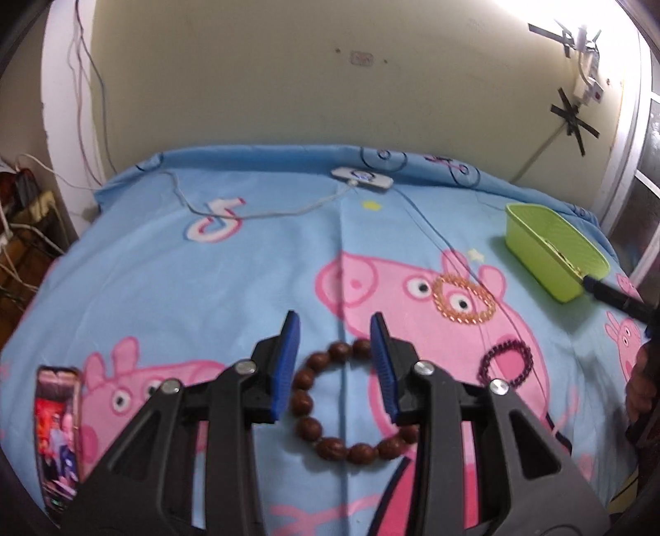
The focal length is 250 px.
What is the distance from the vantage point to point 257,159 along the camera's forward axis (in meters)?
0.40

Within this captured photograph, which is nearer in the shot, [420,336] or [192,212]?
[420,336]

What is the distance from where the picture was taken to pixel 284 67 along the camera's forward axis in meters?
0.31

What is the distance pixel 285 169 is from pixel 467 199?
319mm

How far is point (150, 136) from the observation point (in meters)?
0.36

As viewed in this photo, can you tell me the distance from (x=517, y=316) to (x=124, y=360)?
0.36 m

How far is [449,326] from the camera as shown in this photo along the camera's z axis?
0.654 ft

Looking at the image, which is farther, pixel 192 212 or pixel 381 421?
pixel 192 212

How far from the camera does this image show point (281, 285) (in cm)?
22.0

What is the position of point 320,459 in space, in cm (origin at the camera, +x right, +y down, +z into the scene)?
(-0.7, 11.7, 11.7)

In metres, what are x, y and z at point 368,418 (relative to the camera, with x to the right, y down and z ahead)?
(0.022, 0.101, 0.140)

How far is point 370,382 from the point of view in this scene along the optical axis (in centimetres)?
16.1

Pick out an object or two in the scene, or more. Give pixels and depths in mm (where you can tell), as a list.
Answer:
- white charger (362, 178): 386 mm
- brown bead bracelet (330, 402)
- purple bracelet (508, 362)
- gold chain (464, 303)
- cream wall (289, 83): 332 mm
- phone (58, 433)

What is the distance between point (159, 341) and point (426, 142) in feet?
1.57

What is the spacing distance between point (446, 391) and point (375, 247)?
0.22 metres

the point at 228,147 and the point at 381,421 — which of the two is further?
the point at 228,147

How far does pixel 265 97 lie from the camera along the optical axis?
34.5 centimetres

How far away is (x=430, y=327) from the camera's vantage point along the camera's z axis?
0.20m
